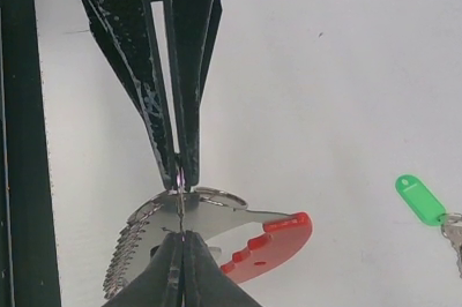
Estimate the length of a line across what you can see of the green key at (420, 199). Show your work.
Actual span ≈ 4.8 cm
Edge pixels: (400, 176), (441, 223)
Apparent span = sqrt((441 - 400)^2 + (223 - 176)^2) = 62 px
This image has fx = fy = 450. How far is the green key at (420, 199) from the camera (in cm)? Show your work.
Distance = focal length * actual span / apparent span = 450 * 4.8 / 62 = 34.8 cm
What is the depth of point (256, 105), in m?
0.400
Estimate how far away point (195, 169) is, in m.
0.157
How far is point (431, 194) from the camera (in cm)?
36.3
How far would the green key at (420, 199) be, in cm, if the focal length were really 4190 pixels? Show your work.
Distance = focal length * actual span / apparent span = 4190 * 4.8 / 62 = 324.4 cm
